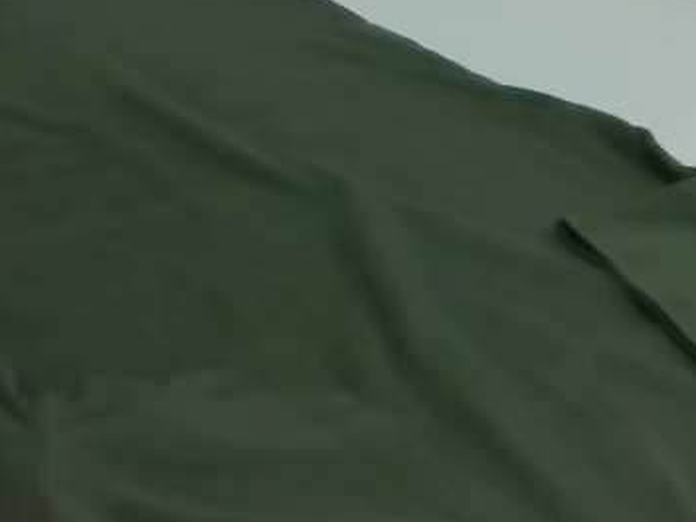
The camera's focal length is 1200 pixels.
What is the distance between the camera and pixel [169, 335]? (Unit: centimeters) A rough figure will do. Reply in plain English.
It's roughly 42 centimeters from the lens.
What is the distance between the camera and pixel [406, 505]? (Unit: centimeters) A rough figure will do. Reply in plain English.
It's roughly 36 centimeters from the lens.
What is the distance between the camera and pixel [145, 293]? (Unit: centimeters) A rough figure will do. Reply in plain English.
It's roughly 45 centimeters from the lens.
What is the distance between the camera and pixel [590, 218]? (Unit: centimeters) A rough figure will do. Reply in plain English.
It's roughly 57 centimeters from the lens.
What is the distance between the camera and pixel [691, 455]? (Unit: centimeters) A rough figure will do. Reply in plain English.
It's roughly 41 centimeters from the lens.
